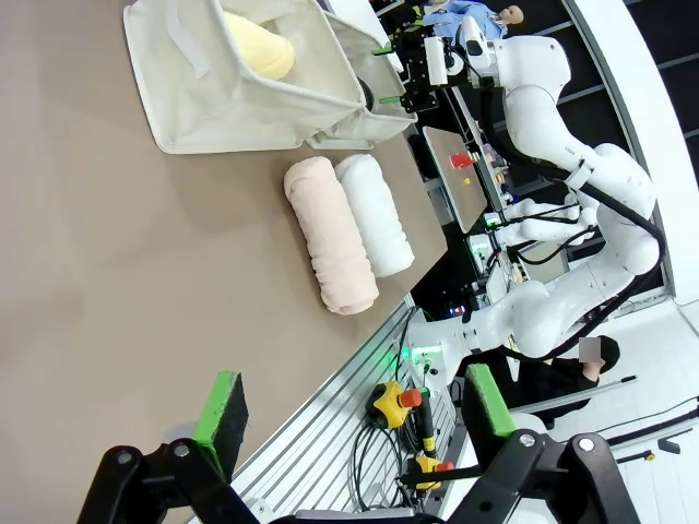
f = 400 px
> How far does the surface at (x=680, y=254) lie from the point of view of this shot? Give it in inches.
Maybe 121.8 in.
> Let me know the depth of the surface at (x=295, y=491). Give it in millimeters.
565 mm or so.
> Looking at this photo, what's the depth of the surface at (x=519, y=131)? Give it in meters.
Close to 0.593 m.
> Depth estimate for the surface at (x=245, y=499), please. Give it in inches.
19.0 in from the camera.
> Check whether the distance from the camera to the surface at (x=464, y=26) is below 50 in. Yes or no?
yes
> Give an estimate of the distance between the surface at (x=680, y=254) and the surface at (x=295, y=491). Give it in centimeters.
The distance is about 439.2 cm.
